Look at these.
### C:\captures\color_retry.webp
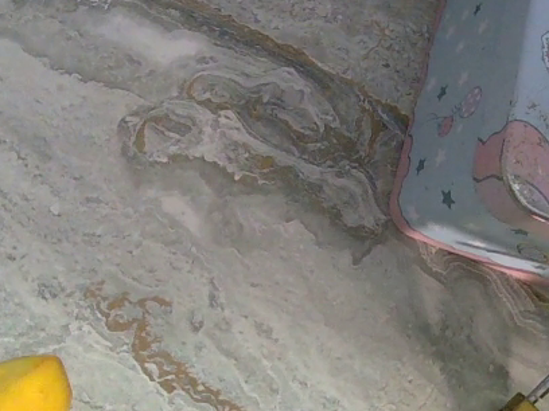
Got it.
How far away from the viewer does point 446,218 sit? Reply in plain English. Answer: 17.2 centimeters, roughly.
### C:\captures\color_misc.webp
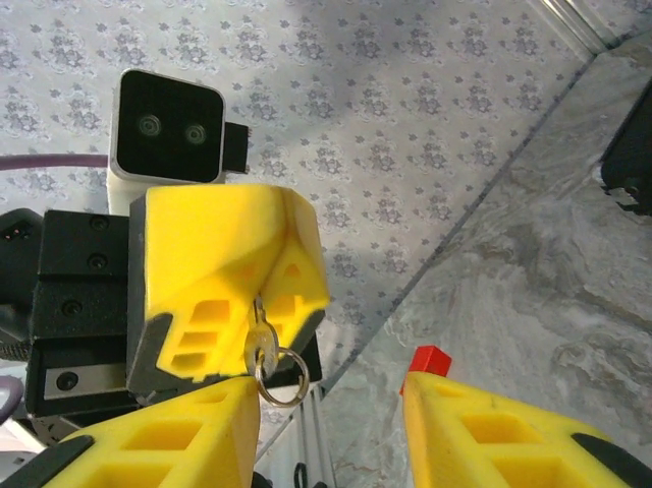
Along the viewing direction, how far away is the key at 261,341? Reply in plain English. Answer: It's about 9.9 centimeters away.
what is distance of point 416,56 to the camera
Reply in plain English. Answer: Estimated at 62.0 centimeters.
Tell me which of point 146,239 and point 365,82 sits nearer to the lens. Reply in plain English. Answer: Point 146,239 is the nearer one.
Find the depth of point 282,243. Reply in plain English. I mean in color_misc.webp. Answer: Estimated at 9.0 centimeters.
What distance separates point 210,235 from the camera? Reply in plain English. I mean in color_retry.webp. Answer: Estimated at 19.1 centimeters.
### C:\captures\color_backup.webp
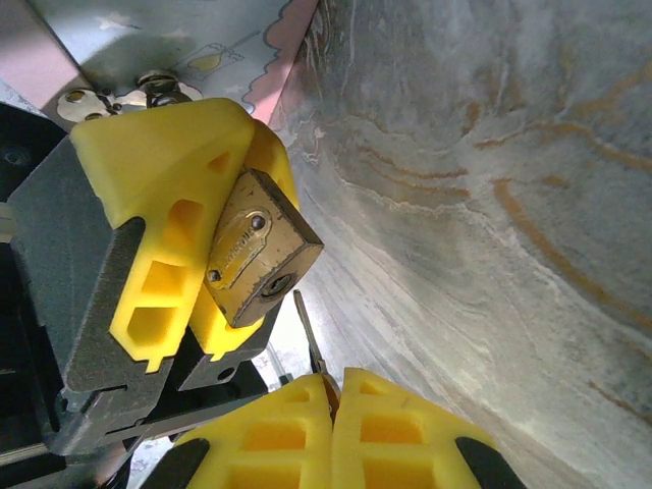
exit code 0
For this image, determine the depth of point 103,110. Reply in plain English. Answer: 12.0 centimeters, roughly.
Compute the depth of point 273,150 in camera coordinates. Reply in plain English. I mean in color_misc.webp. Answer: Around 62.1 centimeters.
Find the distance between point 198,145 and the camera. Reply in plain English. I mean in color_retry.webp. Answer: Its depth is about 19.5 centimeters.
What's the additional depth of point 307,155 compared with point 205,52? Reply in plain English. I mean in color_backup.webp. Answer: Something like 3.7 centimeters.
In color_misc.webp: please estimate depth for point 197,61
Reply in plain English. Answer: I'd say 58.6 centimeters.
